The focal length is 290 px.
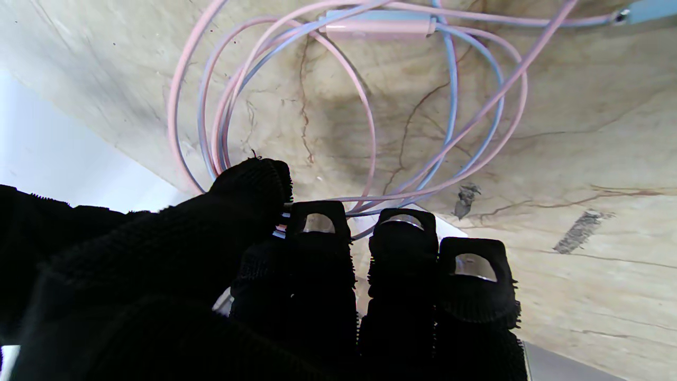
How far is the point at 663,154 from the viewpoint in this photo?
8.8cm

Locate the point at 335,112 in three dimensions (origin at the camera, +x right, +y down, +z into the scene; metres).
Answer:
(0.003, -0.046, 0.153)

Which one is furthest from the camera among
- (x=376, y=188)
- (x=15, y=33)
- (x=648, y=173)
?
(x=15, y=33)

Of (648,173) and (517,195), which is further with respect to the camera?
(517,195)

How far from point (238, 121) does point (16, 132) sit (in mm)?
1434

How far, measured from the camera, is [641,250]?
0.424 feet

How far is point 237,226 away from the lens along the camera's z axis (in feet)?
0.24

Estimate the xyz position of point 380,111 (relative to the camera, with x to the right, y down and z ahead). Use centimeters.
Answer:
(2.3, -4.1, 13.6)

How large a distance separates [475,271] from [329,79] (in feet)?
0.33

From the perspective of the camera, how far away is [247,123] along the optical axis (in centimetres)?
21.6

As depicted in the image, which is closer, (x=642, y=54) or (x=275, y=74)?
(x=642, y=54)

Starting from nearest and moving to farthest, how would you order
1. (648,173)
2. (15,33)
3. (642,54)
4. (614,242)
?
(642,54), (648,173), (614,242), (15,33)

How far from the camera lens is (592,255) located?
15.0 centimetres

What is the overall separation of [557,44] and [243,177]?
9.7 cm

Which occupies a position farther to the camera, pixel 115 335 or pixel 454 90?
pixel 454 90

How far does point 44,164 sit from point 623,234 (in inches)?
65.35

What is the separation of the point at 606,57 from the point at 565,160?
0.143 ft

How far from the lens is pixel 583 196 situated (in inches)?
4.69

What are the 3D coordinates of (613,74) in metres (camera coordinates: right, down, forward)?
(0.077, -0.034, 0.077)

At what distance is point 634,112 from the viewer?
0.08 m

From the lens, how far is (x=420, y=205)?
195 mm

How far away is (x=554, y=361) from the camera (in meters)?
0.38

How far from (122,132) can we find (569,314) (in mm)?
626
